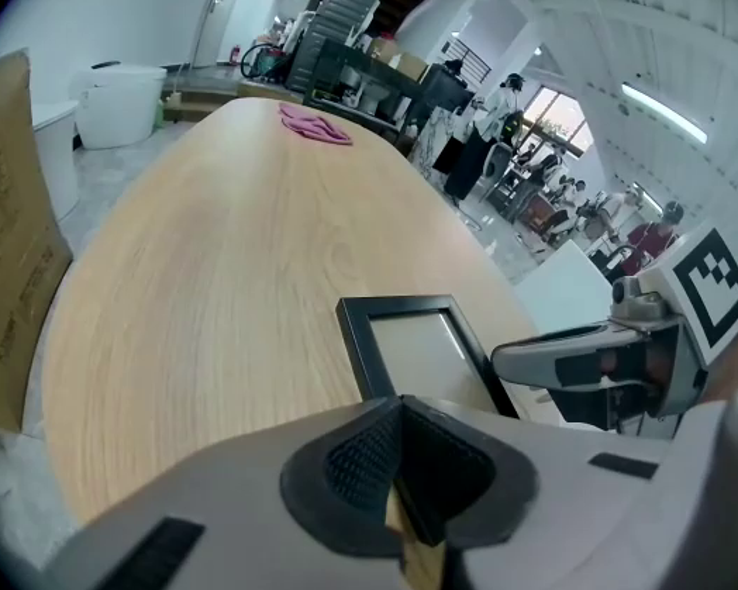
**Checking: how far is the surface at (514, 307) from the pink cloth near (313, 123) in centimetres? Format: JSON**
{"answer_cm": 52.8}

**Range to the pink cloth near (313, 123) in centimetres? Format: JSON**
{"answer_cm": 38.2}

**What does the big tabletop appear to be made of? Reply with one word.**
Wood

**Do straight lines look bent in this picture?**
Yes, the wide-angle lens makes the scene look curved and tilted.

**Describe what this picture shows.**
A gripper is close to a black picture frame on a light wooden table with a pink cloth at its far end, while people work in the large room behind it.

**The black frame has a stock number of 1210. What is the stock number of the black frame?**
The black frame's stock number is 1210.

